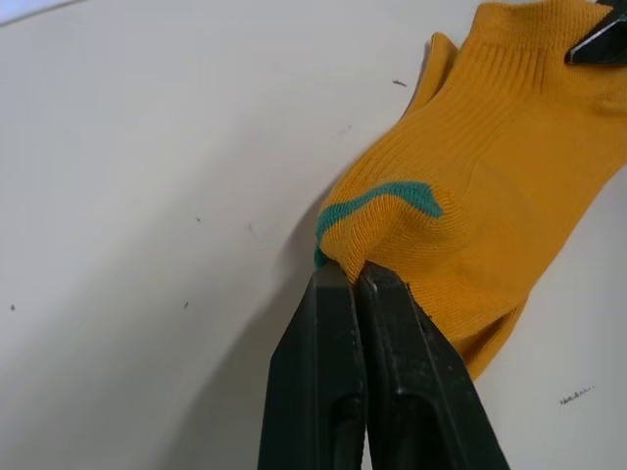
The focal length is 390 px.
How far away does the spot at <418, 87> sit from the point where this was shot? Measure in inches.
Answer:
7.5 inches.
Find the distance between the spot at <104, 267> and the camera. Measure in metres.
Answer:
0.115 metres.
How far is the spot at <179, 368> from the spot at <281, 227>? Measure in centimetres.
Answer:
5.5 centimetres.
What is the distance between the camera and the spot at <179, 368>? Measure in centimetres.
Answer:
10.7 centimetres.
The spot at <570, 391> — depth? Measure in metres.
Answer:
0.135 metres.
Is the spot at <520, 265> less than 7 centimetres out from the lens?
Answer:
No.
